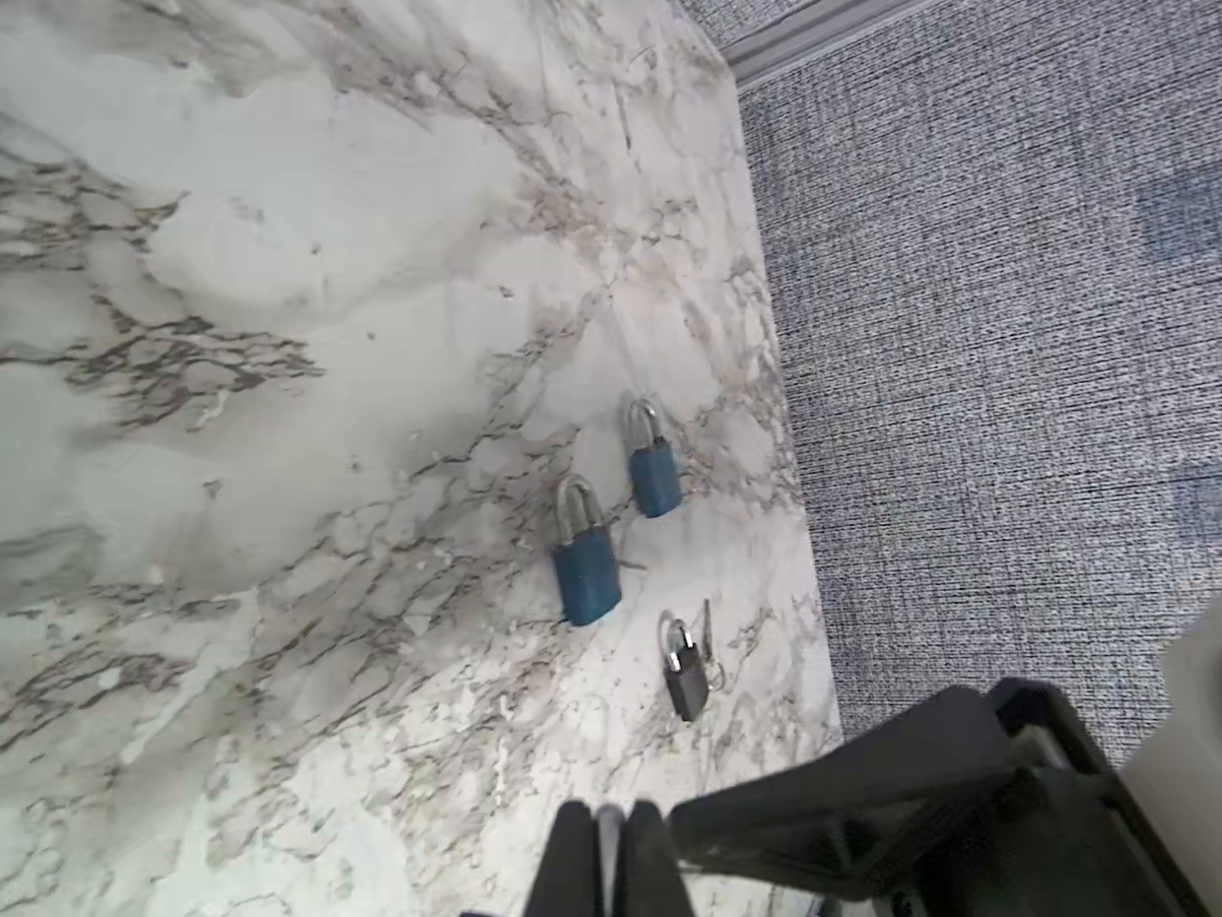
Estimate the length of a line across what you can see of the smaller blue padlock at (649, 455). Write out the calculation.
True size ≈ 6.5 cm
Edges: (637, 399), (663, 514)
Size in pixels = √((663 − 637)² + (514 − 399)²) = 118 px
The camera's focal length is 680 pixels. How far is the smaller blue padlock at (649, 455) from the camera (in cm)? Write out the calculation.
Distance = focal length × true size / size in pixels = 680 × 6.5 / 118 = 37.5 cm
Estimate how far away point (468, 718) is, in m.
0.252
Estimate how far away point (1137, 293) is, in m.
0.607
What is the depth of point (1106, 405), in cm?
62.2
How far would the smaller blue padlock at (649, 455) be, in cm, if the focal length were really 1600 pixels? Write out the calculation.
Distance = focal length × true size / size in pixels = 1600 × 6.5 / 118 = 88.1 cm
